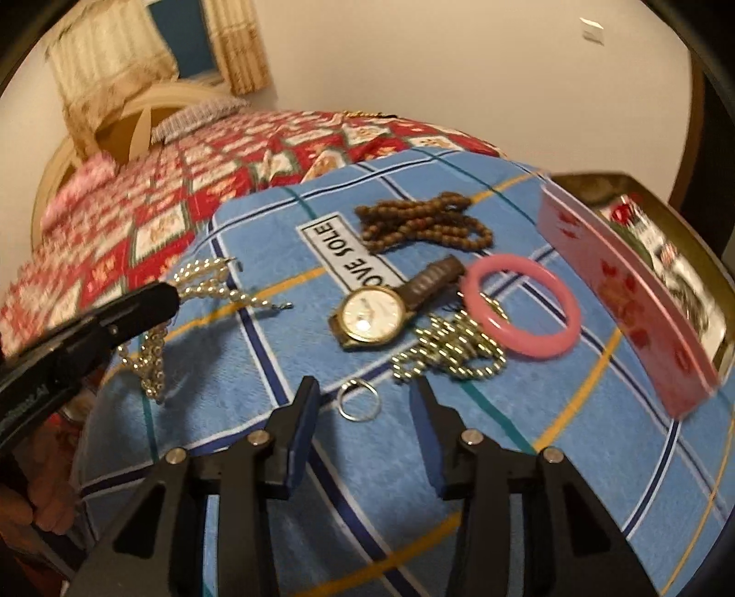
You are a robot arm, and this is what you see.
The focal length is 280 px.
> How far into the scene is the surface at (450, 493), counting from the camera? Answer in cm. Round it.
6
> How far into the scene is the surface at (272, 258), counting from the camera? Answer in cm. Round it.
18
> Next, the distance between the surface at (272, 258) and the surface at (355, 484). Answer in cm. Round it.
15
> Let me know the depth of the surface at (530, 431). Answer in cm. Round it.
10
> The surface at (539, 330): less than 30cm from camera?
Yes
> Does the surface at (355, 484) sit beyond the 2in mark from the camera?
Yes
